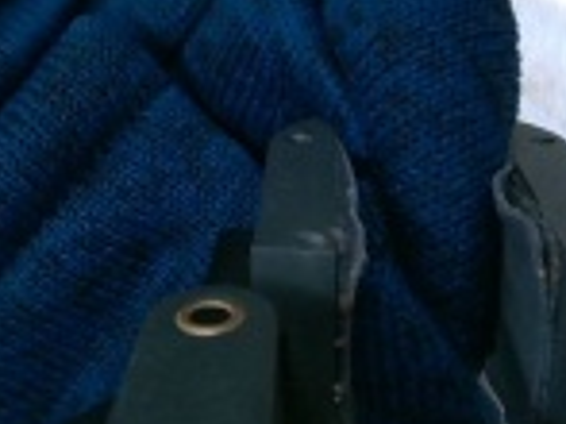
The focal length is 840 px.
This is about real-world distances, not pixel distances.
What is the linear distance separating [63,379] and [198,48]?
0.040 metres

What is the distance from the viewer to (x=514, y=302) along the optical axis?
82mm

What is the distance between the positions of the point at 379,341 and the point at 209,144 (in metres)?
0.030

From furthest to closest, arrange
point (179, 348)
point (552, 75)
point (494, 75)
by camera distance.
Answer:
point (552, 75) → point (494, 75) → point (179, 348)

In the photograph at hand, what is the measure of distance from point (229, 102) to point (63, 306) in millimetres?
29

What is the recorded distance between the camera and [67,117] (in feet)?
0.322

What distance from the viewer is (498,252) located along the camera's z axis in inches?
3.39

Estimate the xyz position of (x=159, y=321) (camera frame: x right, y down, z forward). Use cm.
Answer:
(-1.0, 0.9, 6.8)

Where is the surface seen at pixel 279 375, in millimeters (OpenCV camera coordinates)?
(0, 12, 66)

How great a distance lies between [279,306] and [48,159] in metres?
0.039

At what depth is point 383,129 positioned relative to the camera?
0.086 meters

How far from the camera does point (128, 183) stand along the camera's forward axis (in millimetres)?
95

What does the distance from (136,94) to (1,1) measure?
31mm

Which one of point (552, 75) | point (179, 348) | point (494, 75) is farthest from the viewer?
point (552, 75)

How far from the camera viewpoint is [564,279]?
0.234 feet

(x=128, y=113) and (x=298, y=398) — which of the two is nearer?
(x=298, y=398)

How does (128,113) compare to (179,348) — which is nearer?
(179,348)

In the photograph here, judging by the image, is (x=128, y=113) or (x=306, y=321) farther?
(x=128, y=113)

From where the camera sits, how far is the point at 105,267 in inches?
3.65

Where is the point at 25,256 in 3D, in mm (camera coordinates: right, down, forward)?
(-28, 5, 95)

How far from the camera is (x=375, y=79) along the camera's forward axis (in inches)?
3.43

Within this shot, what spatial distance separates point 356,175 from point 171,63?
1.19 inches

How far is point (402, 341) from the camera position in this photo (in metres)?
0.082
